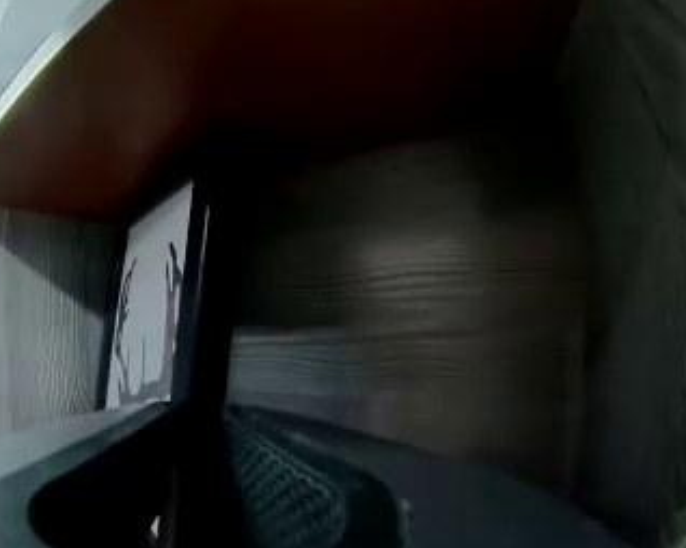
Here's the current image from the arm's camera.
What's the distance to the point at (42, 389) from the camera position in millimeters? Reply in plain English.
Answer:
Looking through the camera, the point at (42, 389) is about 150 mm away.
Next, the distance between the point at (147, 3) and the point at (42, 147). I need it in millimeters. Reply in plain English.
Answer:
Going straight from the point at (147, 3) to the point at (42, 147) covers 88 mm.
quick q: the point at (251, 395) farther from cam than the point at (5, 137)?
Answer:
yes
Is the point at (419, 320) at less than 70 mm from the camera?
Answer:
no
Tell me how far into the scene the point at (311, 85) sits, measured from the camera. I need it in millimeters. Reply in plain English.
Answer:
The point at (311, 85) lies at roughly 103 mm from the camera.
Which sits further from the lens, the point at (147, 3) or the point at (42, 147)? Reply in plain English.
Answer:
Between the point at (42, 147) and the point at (147, 3), the one lying at greater depth is the point at (42, 147).
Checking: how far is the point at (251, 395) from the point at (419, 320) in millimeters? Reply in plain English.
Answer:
A string stretched from the point at (251, 395) to the point at (419, 320) would measure 96 mm.
